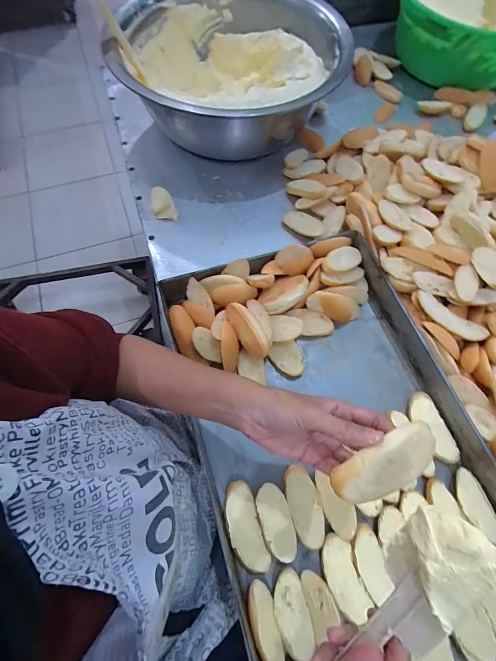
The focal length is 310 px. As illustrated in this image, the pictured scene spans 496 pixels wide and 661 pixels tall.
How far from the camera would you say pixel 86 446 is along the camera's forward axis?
0.229 meters

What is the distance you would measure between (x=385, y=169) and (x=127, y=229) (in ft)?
4.559

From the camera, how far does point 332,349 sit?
20.44 inches

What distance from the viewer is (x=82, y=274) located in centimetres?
114.4

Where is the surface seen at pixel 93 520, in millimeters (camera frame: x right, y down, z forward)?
(-106, 131, 213)

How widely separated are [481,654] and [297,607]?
8.51 inches

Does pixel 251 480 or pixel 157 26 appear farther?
pixel 157 26

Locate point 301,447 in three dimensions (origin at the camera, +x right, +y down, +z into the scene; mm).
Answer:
(53, 116, 309)

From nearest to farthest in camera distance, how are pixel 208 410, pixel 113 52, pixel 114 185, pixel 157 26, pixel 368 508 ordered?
pixel 208 410 < pixel 368 508 < pixel 113 52 < pixel 157 26 < pixel 114 185

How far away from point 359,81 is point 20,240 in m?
1.669

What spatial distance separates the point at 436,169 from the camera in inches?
23.91

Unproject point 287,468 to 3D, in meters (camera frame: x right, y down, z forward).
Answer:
(0.057, 0.197, 0.444)

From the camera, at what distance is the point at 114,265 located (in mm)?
1126

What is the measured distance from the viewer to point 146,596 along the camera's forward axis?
0.229 m

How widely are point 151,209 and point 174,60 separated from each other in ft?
1.415

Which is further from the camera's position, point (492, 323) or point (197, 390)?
point (492, 323)

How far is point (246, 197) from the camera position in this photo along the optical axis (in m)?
0.644

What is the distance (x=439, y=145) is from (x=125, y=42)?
648 mm

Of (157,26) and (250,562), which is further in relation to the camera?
(157,26)

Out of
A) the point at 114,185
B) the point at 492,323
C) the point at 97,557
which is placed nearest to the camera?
the point at 97,557

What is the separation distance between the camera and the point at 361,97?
2.647ft

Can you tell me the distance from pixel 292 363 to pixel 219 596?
326mm

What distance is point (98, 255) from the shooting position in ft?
4.344
